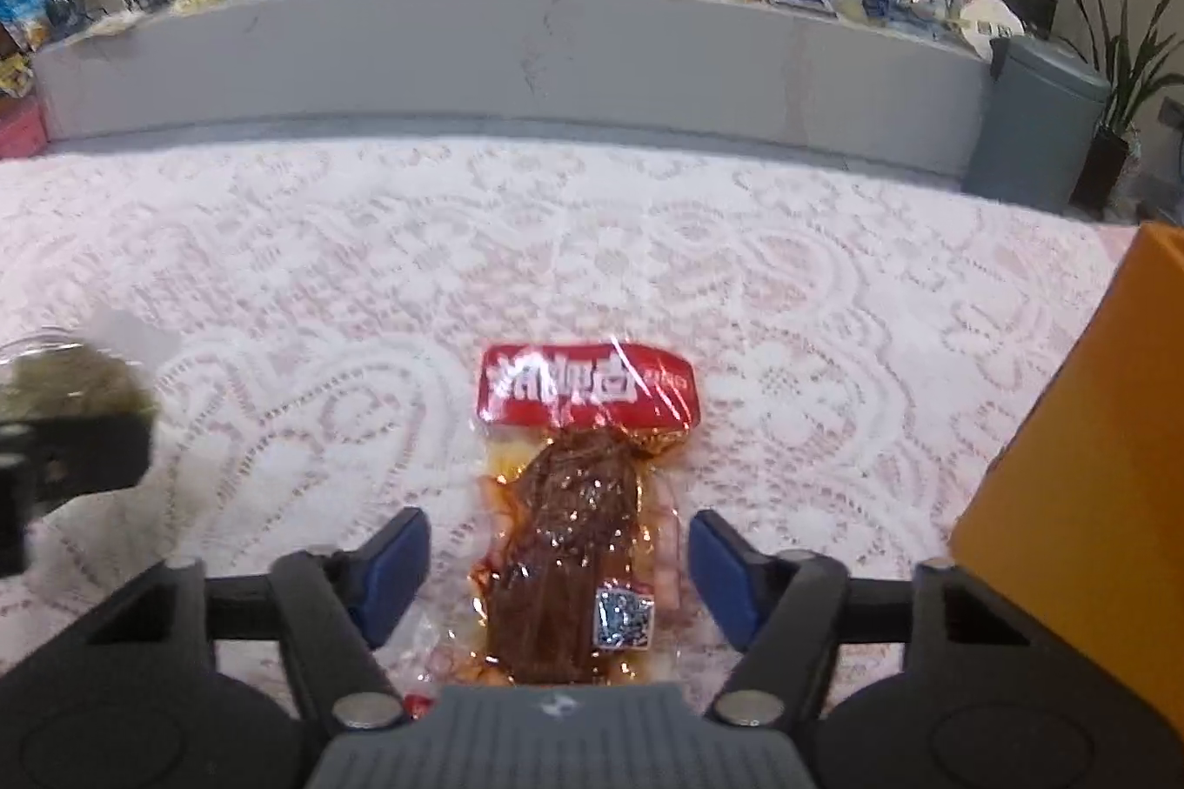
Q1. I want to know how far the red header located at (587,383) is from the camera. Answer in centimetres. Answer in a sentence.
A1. The camera is separated from the red header located at (587,383) by 19.1 centimetres.

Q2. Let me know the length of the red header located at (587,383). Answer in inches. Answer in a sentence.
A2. The span of the red header located at (587,383) along its longest direction is 2.5 inches.

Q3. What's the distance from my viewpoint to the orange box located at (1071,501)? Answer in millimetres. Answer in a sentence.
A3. The z-distance from the camera to the orange box located at (1071,501) is 111 millimetres.

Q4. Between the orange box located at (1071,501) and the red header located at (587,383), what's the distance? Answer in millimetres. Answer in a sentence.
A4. The direct distance between the orange box located at (1071,501) and the red header located at (587,383) works out to 136 millimetres.

